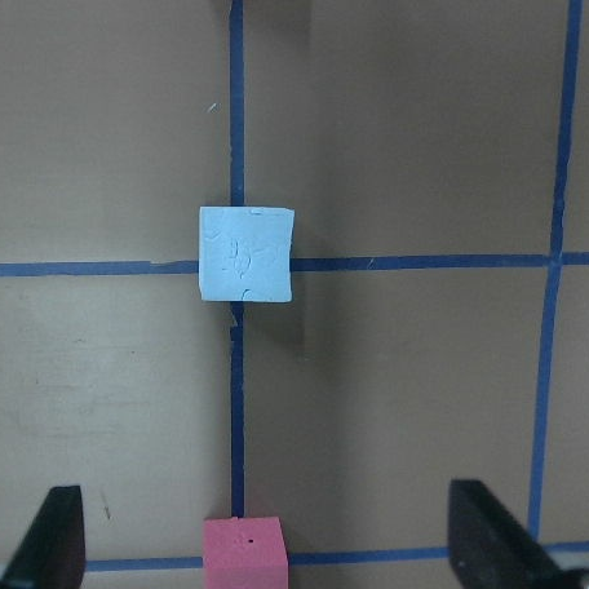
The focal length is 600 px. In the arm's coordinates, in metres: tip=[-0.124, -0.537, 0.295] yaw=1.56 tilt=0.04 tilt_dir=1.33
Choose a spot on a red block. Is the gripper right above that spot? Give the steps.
Red block: pixel (244, 550)
Going straight down, the gripper lands at: (220, 311)
Offset right in the image ≈ 0.013 m
Offset up in the image ≈ -0.171 m
Image right, in the arm's axes = (cos(yaw), sin(yaw)) = (cos(1.56), sin(1.56)) = (0.011, 1.000)
Image up, in the arm's axes = (-sin(yaw), cos(yaw)) = (-1.000, 0.011)
Move = offset right × image right + offset up × image up = 0.013 × (0.011, 1.000) + (-0.171) × (-1.000, 0.011) = (0.171, 0.011) m
New position = tip + move = (-0.124, -0.537) + (0.171, 0.011) = (0.047, -0.526) m
Length of the move = √(0.171² + 0.011²) = 0.171 m
Lined up (within 0.02 m)? 0.171 ≥ 0.02, so no
